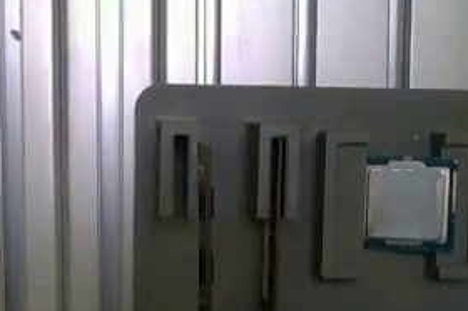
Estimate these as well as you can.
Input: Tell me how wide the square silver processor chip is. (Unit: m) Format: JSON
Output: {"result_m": 0.031}
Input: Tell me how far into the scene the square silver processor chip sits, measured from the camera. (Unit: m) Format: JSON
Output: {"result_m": 0.255}
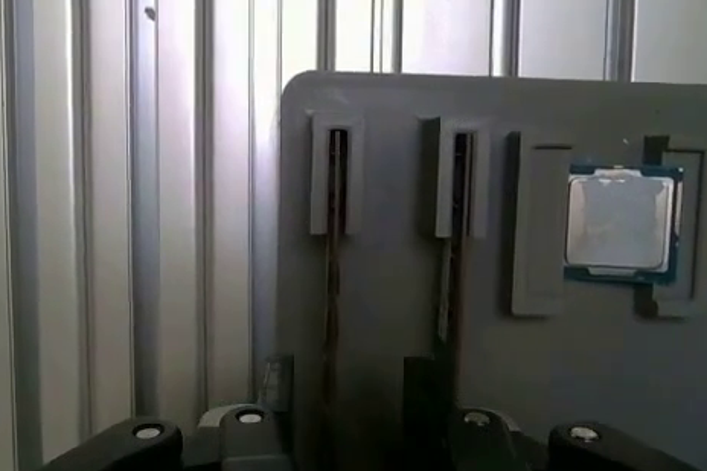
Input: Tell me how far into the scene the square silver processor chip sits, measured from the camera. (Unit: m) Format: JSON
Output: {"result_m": 0.188}
